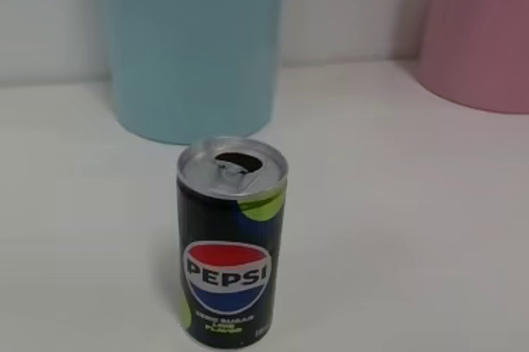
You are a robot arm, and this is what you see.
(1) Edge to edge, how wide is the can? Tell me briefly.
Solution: The can has a width of 4.8 cm.
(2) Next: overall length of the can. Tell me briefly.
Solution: Lengthwise, the can comes in at around 11.0 cm.
